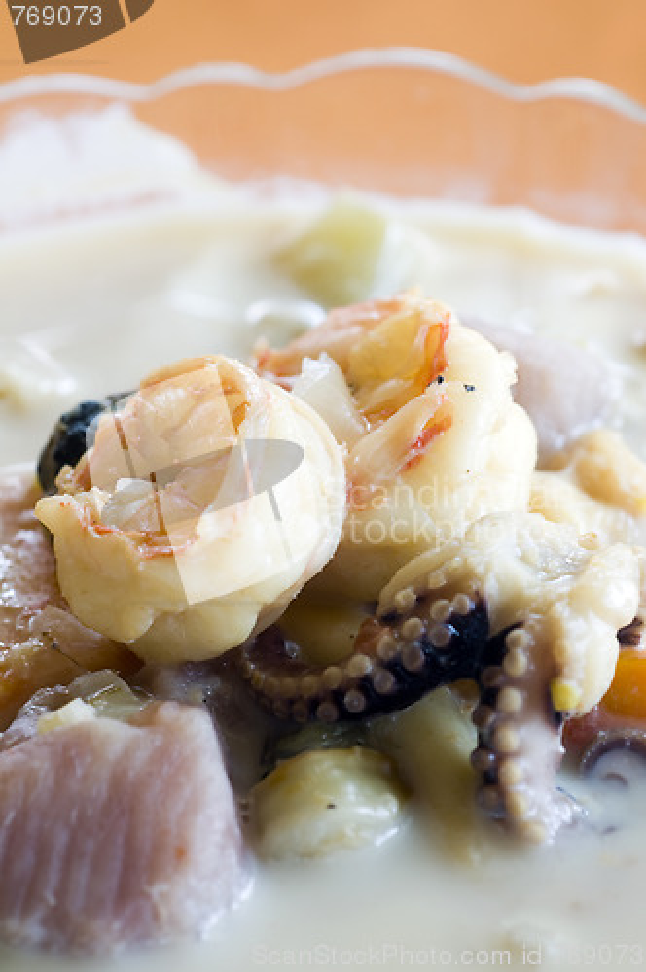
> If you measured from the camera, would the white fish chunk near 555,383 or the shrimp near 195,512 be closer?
The shrimp.
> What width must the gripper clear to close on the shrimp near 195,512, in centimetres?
Approximately 2.8cm.
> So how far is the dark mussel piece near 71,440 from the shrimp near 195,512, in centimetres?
Approximately 4.2cm.
